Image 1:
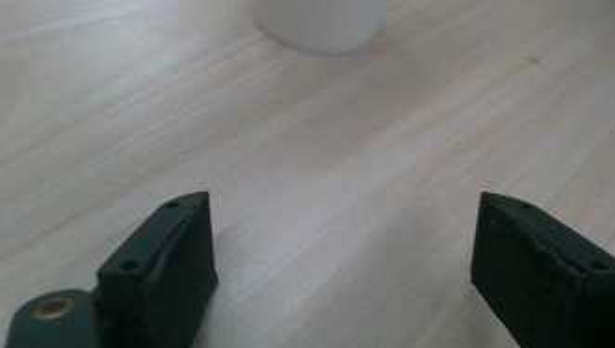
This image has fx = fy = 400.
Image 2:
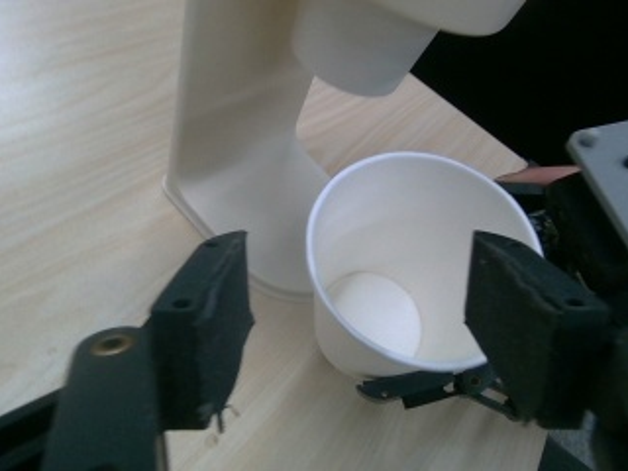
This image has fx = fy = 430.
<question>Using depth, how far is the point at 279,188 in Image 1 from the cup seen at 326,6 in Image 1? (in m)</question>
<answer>0.073</answer>
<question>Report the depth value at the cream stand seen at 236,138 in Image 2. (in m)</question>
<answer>0.264</answer>
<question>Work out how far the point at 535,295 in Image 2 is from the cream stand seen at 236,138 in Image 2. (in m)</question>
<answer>0.221</answer>
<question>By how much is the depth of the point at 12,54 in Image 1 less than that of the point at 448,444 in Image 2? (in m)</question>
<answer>0.088</answer>
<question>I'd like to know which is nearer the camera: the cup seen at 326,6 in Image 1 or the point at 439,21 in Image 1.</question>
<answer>cup seen at 326,6 in Image 1</answer>
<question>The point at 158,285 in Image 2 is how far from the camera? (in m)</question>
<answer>0.235</answer>
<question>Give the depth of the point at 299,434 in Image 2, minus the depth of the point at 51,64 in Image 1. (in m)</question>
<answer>0.071</answer>
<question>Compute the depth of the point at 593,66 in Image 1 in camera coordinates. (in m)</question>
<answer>0.190</answer>
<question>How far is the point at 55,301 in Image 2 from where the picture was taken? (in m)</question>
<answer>0.214</answer>
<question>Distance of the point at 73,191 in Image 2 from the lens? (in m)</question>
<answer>0.249</answer>
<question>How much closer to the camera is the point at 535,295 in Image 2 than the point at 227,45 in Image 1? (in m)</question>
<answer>0.090</answer>
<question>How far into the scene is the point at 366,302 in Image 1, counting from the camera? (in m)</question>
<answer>0.110</answer>
